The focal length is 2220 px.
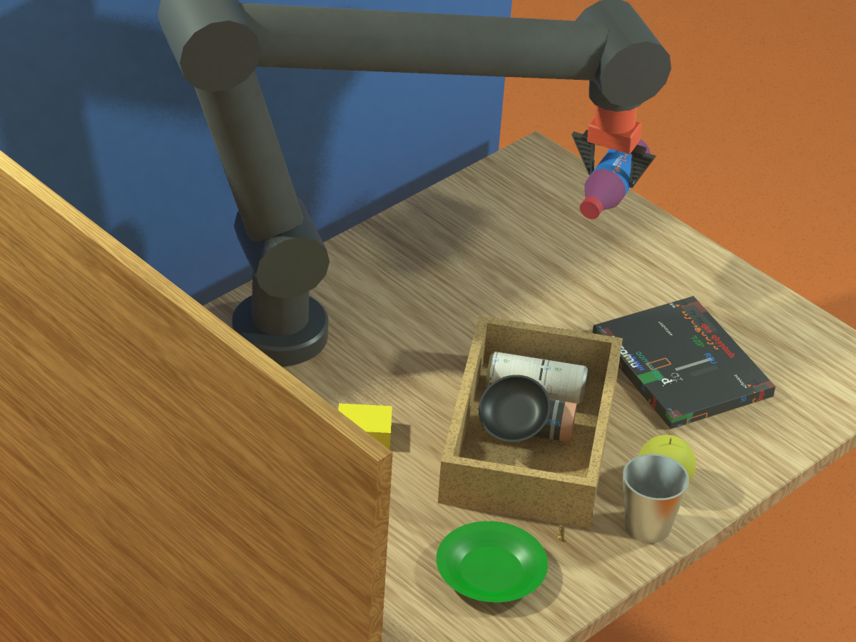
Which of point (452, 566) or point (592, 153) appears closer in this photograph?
point (452, 566)

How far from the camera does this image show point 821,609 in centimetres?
370.6

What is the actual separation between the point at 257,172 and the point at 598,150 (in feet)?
6.241

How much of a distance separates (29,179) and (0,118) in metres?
0.352

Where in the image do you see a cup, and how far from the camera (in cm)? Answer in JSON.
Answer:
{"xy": [653, 496], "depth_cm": 288.3}

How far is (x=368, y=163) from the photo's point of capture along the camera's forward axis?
135.03 inches

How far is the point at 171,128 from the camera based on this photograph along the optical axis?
10.067 ft

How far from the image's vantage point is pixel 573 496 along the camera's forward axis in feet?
9.313

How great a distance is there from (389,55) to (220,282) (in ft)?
2.028

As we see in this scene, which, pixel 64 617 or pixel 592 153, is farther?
pixel 592 153

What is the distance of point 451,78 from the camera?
136.59 inches

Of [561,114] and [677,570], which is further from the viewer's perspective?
[561,114]

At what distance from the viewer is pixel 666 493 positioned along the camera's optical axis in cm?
287.1

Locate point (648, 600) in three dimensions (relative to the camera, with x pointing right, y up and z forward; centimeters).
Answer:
(36.7, -46.6, 370.0)

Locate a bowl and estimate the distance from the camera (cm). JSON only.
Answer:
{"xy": [514, 408], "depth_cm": 295.7}

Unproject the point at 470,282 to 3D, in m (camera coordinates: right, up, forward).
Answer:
(0.062, 0.056, 3.245)

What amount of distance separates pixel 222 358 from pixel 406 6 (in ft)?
3.652

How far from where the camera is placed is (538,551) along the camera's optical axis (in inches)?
110.62

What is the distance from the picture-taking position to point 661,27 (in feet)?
16.648
